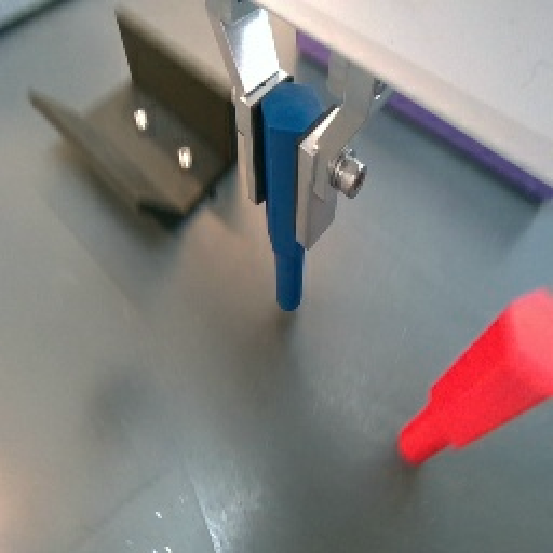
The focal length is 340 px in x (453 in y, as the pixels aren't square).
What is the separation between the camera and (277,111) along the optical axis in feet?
0.385

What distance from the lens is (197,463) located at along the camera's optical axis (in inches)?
6.72

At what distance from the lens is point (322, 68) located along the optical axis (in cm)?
31.3

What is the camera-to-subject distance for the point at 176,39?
0.329m

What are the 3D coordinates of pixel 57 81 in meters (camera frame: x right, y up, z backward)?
(-0.191, 0.131, -0.299)

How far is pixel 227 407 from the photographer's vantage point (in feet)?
0.601

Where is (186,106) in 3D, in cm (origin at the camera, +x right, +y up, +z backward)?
(-6.3, 9.6, -25.4)

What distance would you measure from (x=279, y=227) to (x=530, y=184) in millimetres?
208

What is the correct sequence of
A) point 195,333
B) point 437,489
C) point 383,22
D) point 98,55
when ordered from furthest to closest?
1. point 98,55
2. point 195,333
3. point 437,489
4. point 383,22

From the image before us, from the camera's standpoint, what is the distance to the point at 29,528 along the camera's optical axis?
15.8 centimetres

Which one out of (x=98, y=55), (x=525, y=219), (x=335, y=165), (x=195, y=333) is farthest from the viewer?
(x=98, y=55)

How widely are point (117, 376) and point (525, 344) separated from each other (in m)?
0.186

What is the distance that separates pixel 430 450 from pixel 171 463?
0.125m

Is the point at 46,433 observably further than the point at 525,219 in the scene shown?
No

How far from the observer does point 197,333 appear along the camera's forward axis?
0.658 feet

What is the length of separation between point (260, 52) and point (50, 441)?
0.175 m

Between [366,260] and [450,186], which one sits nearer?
[366,260]

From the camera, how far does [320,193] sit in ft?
0.392

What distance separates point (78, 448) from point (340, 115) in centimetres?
17.4

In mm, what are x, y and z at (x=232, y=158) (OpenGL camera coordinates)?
(-29, 66, -253)

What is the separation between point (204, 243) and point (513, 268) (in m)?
0.208

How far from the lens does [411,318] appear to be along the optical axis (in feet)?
0.679

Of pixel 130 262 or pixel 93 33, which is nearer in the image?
pixel 130 262
